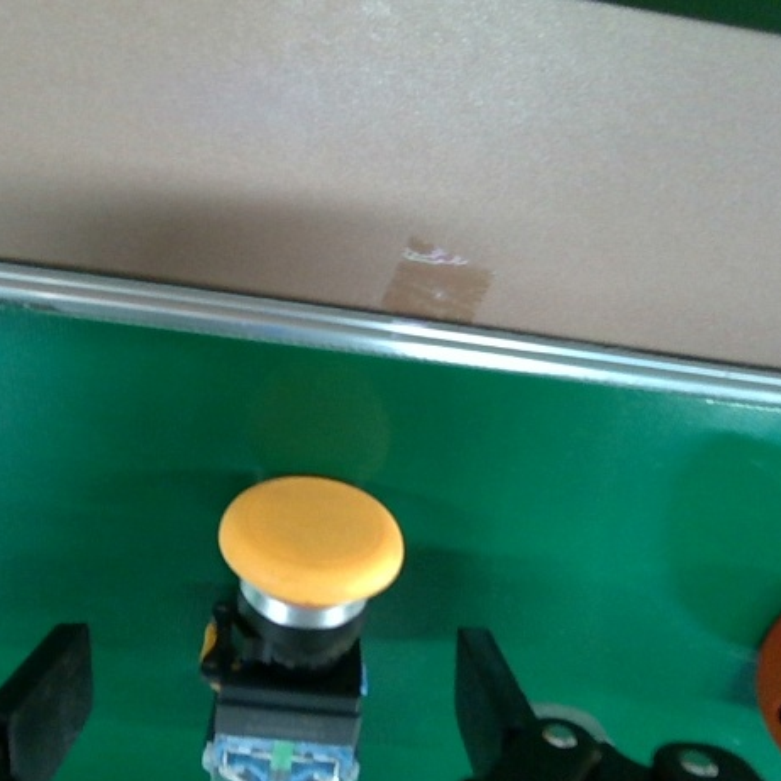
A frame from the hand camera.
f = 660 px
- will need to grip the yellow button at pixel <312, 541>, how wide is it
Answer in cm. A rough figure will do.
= 4
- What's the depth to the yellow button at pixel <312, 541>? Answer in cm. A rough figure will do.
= 14
